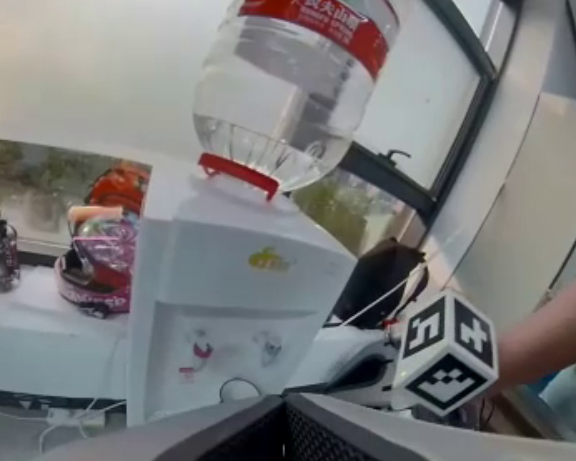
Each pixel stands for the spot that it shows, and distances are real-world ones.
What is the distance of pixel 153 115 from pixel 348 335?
109.6cm

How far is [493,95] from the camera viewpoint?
1.114 m

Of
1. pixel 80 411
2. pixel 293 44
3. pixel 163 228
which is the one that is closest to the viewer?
pixel 163 228

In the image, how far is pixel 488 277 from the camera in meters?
0.996

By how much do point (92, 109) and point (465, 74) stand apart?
160.4 centimetres

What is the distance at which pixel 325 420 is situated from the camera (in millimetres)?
71

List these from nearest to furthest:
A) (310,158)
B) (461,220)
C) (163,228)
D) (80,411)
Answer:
(163,228)
(310,158)
(80,411)
(461,220)

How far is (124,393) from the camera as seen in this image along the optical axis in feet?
1.991

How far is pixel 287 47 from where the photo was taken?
260mm

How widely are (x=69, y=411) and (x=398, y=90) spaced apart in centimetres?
169.4

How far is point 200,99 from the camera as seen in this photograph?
31.0cm

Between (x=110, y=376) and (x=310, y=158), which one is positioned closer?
(x=310, y=158)

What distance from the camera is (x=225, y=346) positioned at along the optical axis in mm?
367

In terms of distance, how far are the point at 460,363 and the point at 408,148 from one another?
3.786 ft

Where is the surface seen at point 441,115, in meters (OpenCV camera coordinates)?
(0.753, -0.586, 1.109)

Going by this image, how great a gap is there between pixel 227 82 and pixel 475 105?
147.3 cm

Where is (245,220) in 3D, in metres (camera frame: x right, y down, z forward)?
(-0.049, -0.012, 0.290)

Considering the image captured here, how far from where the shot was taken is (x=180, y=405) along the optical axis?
14.92 inches

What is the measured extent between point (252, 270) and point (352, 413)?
0.228 meters

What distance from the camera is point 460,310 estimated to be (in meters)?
0.188

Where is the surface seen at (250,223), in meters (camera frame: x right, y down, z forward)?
(-0.043, -0.008, 0.286)

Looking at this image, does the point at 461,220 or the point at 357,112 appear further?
the point at 461,220
